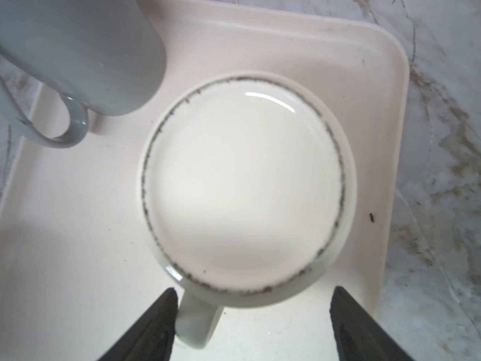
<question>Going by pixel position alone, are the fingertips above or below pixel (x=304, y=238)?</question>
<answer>The fingertips appear below pixel (x=304, y=238) in the image.</answer>
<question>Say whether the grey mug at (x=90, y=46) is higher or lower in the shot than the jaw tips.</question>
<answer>The grey mug at (x=90, y=46) is higher in the shot.</answer>
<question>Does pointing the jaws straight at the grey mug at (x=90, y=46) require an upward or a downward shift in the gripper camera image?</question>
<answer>Go up to aim at the grey mug at (x=90, y=46).</answer>
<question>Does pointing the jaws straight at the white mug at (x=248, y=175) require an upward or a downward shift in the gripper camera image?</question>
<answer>Go up to aim at the white mug at (x=248, y=175).</answer>
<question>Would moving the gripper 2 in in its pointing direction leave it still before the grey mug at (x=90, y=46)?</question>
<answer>Yes</answer>
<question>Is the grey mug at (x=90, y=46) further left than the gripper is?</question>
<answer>Yes</answer>
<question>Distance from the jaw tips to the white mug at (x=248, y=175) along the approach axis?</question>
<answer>0.3 in forward.</answer>
